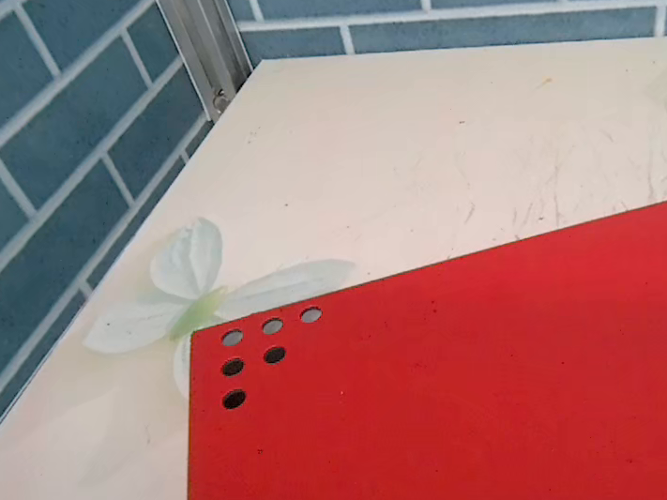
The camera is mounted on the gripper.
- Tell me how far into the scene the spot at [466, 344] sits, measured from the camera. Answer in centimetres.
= 22.6
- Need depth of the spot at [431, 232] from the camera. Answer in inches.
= 11.4
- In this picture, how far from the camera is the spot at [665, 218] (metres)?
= 0.246
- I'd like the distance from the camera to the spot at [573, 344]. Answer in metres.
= 0.209
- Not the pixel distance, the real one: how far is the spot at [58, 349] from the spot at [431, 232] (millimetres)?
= 167
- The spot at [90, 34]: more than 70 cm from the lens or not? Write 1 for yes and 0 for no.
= 0
